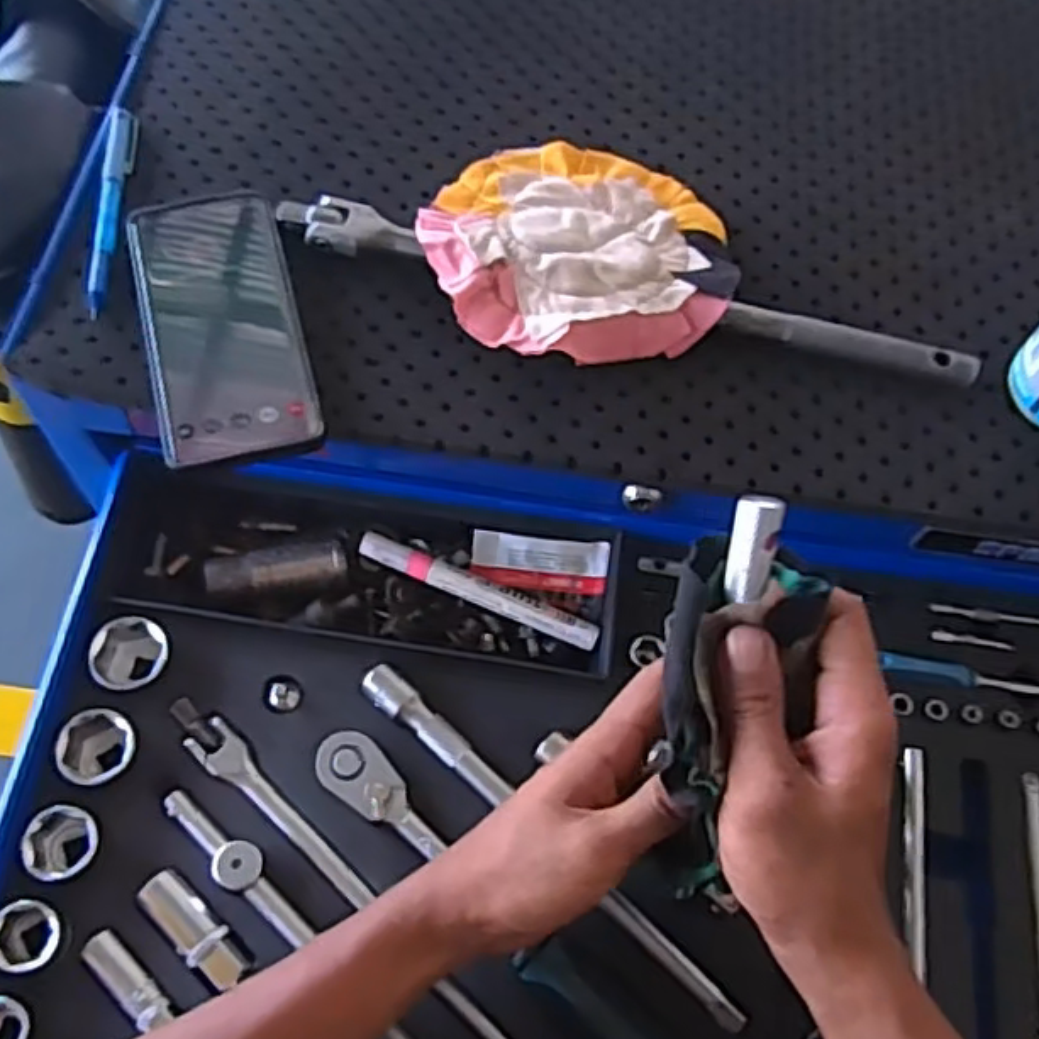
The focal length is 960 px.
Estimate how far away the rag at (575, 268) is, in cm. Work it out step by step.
Opposite edges: (415, 229), (738, 280)
Real span: about 17.6 cm
Span in pixels = sqrt((738 - 415)^2 + (280 - 229)^2) = 327 px
Depth = focal length * real span / span in pixels = 960 * 17.6 / 327 = 51.7 cm
